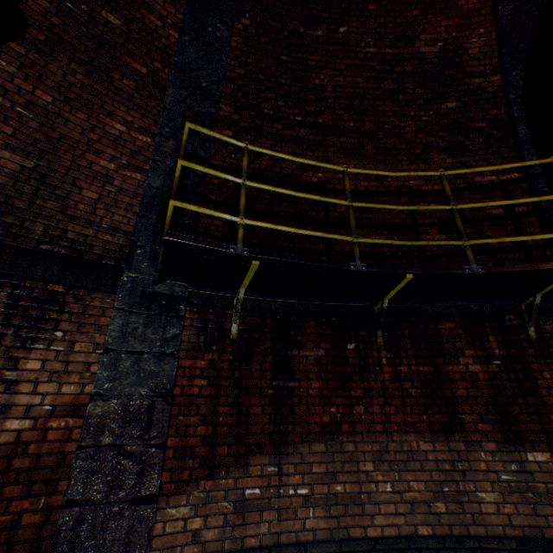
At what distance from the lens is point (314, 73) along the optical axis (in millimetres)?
4484

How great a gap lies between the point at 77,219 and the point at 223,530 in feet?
11.2

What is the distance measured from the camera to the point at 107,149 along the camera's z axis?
333 cm

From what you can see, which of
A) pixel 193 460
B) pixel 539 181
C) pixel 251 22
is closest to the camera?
pixel 193 460

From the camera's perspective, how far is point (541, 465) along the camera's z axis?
296cm

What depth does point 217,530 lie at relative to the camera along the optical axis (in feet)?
8.26

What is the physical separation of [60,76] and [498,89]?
6.07m

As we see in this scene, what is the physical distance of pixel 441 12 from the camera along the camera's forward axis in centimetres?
439

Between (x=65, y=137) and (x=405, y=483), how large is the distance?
17.5ft

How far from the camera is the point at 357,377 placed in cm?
338

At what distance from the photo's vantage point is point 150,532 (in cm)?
224

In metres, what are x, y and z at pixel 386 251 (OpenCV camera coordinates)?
(1.63, -0.38, 4.10)

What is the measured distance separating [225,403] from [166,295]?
1.33 meters

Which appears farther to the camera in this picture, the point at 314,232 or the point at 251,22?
the point at 251,22

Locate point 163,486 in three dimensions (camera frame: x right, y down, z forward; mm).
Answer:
(-1024, 1903, 2512)

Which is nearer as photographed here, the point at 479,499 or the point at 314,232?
the point at 314,232

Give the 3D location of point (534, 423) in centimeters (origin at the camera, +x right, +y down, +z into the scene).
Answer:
(290, 166, 311)

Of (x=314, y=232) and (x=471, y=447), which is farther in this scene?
(x=471, y=447)

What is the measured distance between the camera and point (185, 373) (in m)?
2.94

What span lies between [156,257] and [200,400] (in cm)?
162

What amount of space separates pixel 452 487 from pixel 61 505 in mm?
3680

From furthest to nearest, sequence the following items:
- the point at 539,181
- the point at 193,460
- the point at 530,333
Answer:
the point at 539,181 > the point at 530,333 > the point at 193,460

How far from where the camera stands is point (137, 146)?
11.5 ft
